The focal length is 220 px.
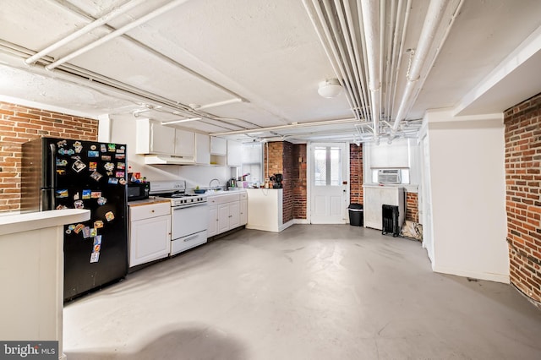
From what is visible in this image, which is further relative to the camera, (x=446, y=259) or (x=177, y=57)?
(x=446, y=259)

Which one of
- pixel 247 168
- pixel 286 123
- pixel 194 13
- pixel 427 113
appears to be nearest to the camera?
pixel 194 13

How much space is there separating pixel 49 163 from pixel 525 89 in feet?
15.8

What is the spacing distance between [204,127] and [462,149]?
4237mm

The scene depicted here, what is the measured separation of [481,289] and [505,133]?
1.96 m

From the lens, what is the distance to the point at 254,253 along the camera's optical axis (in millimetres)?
3869

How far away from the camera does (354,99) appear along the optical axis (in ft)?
9.25

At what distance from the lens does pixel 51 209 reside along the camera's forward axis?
2.31m

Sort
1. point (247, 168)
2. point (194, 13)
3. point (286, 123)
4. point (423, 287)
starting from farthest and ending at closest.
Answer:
1. point (247, 168)
2. point (286, 123)
3. point (423, 287)
4. point (194, 13)

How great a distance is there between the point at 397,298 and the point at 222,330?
1.88m

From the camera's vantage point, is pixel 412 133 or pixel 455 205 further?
pixel 412 133

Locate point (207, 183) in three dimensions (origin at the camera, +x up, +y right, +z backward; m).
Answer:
(-0.09, -1.53, -5.40)

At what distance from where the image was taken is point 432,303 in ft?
7.70

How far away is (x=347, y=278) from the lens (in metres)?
2.92

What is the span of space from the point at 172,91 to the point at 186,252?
2.65 metres

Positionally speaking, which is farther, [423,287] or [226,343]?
[423,287]

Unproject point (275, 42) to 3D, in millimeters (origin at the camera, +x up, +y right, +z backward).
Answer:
(1046, 35, -1690)

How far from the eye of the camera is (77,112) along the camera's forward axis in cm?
328

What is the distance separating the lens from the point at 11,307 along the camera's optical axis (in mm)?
1308

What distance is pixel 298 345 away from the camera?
1782 mm

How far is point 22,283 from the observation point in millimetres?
1351

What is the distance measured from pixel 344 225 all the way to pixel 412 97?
13.2ft

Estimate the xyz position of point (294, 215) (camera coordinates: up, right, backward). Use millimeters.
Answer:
(-982, 674, -6215)
